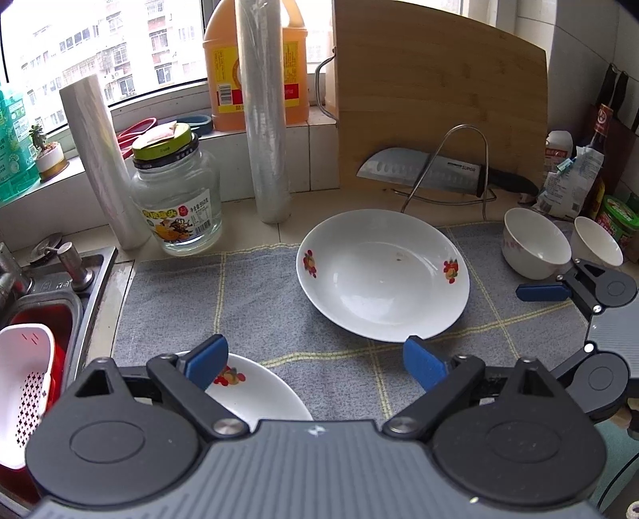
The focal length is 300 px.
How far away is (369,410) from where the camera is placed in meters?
0.227

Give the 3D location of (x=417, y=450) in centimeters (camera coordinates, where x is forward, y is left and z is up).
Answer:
(5.3, -2.2, -3.9)

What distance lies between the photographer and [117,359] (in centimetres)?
25.0

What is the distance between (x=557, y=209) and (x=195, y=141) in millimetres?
587

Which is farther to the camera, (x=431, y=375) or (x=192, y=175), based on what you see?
(x=192, y=175)

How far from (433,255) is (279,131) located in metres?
0.227

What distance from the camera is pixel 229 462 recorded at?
0.049 metres

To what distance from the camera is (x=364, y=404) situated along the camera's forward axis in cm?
23.1

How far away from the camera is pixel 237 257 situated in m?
0.349

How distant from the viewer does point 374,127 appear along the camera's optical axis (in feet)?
1.041

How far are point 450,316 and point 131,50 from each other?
0.625 meters

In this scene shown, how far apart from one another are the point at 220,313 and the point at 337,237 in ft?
0.513

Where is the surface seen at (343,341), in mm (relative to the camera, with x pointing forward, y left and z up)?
(274, -25, -68)

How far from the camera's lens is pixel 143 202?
29.2 centimetres

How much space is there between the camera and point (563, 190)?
381 millimetres

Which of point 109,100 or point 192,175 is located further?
point 109,100

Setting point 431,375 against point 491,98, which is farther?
point 491,98

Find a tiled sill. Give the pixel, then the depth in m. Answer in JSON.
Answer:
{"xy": [297, 156], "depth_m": 0.404}
